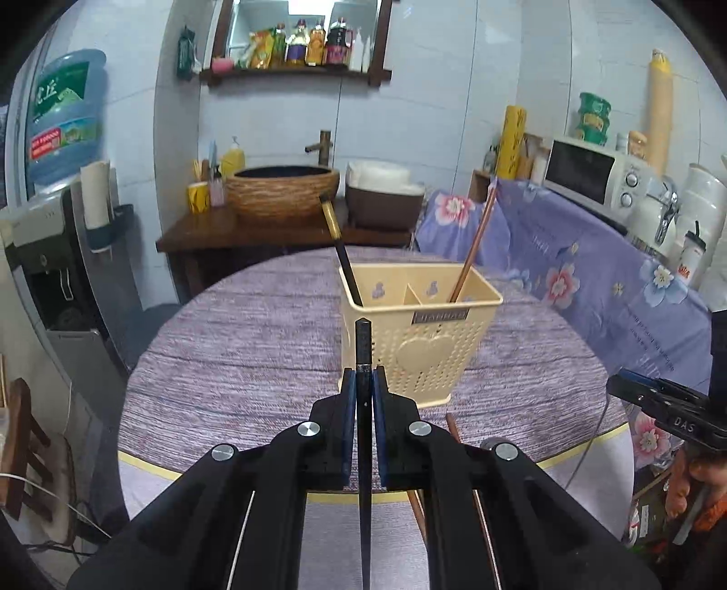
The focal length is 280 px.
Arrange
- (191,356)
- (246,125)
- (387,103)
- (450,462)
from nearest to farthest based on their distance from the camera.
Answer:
(450,462) < (191,356) < (246,125) < (387,103)

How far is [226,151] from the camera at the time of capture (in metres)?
0.928

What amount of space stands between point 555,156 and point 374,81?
788mm

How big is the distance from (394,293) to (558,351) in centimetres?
34.9

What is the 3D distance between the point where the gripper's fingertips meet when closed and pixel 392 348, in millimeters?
107

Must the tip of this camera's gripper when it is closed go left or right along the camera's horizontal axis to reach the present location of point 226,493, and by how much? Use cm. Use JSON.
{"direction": "left", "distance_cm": 3.4}

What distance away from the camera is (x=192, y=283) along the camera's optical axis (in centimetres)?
77.8

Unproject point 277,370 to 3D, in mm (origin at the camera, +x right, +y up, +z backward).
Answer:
(-110, -84, -337)

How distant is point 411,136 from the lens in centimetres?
106.6

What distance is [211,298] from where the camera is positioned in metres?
0.441

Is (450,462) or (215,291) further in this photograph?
(215,291)

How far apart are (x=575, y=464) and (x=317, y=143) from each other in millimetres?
1256

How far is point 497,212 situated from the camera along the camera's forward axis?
100.7 cm

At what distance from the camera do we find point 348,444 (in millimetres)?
76

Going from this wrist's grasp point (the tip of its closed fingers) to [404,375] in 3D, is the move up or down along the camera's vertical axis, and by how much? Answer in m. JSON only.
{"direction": "down", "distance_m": 0.034}

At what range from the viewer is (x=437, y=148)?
3.669 ft

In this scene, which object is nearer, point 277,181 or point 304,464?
point 304,464

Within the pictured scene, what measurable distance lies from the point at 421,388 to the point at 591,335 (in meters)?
0.674

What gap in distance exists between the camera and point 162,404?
0.255 m

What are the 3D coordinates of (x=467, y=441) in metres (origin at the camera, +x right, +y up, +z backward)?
(0.117, -0.155, -0.274)

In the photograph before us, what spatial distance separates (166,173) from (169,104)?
0.794ft

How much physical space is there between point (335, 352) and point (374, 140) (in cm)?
103.0

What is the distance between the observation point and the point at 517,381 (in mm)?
351

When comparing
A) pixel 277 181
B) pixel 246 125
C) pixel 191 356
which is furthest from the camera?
pixel 246 125

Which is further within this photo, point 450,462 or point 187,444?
point 187,444

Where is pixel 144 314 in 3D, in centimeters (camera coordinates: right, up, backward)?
(-76.5, -3.5, -74.8)

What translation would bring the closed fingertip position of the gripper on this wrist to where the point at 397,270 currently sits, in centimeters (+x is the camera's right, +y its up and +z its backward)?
(3.3, 6.8, -14.0)
